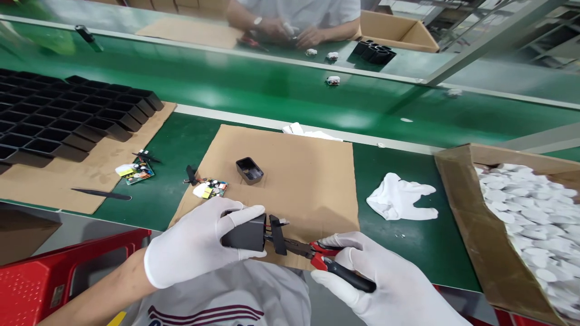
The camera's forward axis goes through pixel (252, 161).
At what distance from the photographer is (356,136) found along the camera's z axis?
1.303ft

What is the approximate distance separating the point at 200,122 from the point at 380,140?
48.7 centimetres

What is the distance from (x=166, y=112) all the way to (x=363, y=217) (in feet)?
1.830

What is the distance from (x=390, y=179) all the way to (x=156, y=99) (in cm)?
61.0

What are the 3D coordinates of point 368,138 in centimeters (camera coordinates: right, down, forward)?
(30.9, -8.1, 40.2)

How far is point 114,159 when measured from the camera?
0.327 m

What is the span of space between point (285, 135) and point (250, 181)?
182 mm

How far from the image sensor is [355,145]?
380mm

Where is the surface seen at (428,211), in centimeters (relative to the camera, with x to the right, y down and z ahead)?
(35.4, 13.5, 30.3)

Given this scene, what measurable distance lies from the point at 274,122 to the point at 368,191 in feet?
0.992

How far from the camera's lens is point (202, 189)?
27.9 centimetres

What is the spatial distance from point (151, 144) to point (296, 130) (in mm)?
358

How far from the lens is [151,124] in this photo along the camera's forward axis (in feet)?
1.238

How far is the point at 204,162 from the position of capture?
331mm

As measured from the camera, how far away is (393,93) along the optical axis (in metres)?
0.561

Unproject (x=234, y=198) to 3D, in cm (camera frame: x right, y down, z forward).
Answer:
(-3.5, 9.6, 29.5)

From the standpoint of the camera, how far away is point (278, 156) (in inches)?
13.59

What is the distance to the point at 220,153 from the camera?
13.52 inches
